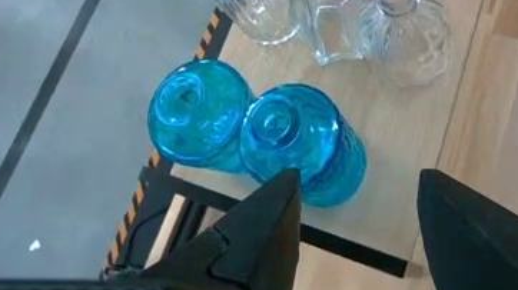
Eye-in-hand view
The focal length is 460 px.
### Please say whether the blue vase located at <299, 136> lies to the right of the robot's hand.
no

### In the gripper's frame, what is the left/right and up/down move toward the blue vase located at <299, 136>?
left by 0.9 inches, down by 1.7 inches

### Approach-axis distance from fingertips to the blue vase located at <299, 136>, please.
~5.2 inches

